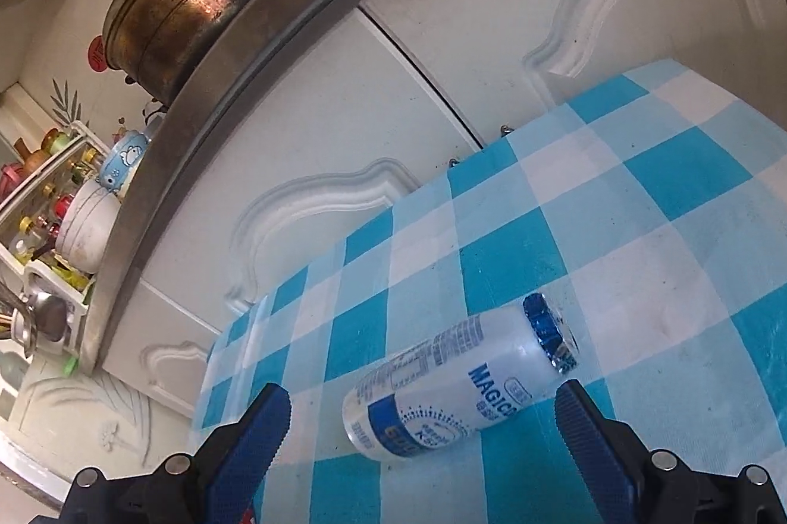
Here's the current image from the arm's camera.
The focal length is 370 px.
farther from viewpoint the brass pot located at (179, 19) vs the small white bottle located at (458, 381)	the brass pot
the small white bottle located at (458, 381) span across	0.040m
